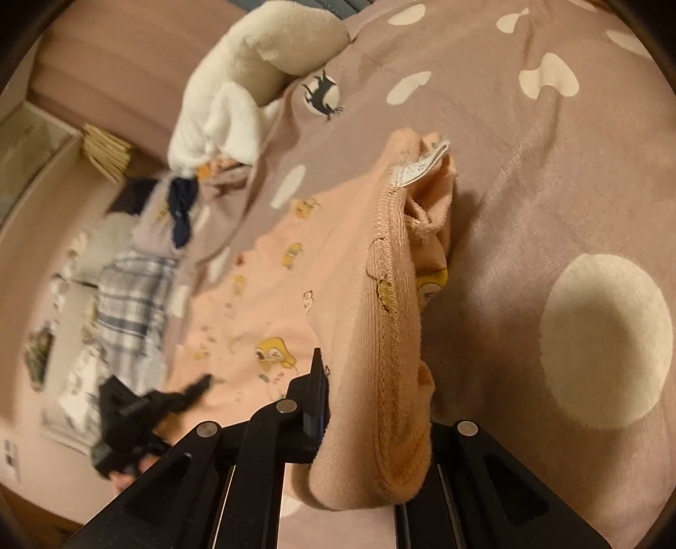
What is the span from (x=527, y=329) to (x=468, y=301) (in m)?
0.031

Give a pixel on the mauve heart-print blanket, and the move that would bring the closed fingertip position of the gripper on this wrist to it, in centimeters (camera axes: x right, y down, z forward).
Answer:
(528, 178), offset (9.8, -9.4, -3.2)

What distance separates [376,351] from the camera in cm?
6.0

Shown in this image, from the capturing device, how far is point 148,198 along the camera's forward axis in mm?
957

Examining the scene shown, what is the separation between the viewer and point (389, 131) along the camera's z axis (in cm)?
20.5

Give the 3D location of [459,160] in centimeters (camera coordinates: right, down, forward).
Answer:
(7.7, -8.1, 13.5)

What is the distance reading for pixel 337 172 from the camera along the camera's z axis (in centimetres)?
23.9

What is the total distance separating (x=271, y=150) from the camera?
0.374 metres

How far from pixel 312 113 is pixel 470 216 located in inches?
13.64

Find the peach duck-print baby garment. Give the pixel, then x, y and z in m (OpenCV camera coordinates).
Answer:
[380,295], at (0.011, 0.001, 0.065)

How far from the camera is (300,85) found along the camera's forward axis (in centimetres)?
33.4

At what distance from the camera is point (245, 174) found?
43.6 centimetres

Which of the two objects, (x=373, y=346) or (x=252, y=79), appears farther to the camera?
(x=252, y=79)

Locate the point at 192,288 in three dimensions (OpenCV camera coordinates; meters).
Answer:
(-0.265, -0.003, 0.427)

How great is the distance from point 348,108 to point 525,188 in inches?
11.34

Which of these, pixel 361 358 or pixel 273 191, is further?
pixel 273 191

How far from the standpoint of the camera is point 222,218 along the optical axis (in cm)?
44.9

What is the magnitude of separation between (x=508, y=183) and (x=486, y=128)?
55mm

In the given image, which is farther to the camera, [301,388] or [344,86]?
[344,86]
